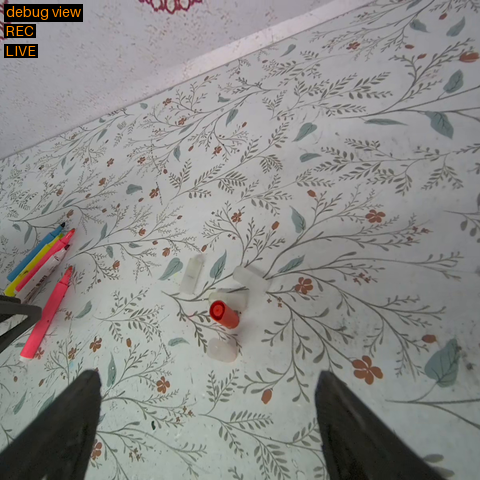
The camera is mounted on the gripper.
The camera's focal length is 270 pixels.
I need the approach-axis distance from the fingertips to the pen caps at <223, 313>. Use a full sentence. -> The pen caps at <223, 313> lies ahead of the gripper tips, along the gripper axis, by 0.116 meters.
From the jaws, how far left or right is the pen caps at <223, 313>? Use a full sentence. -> With respect to the gripper tips, the lateral displacement of the pen caps at <223, 313> is 0.016 meters to the right.
